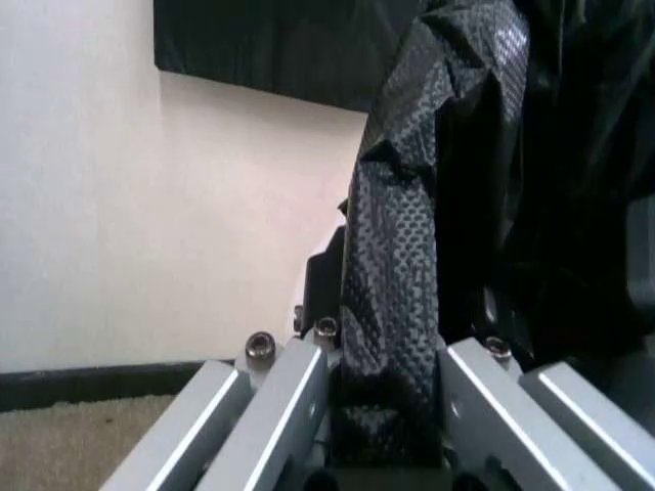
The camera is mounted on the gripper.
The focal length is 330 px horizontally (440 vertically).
the plain white wall at pixel (154, 226) camera distance ... 438 millimetres
sensor-to-surface at (239, 390) distance ... 82 millimetres
the surface at (346, 46) z distance from camera ... 391 millimetres
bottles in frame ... 0
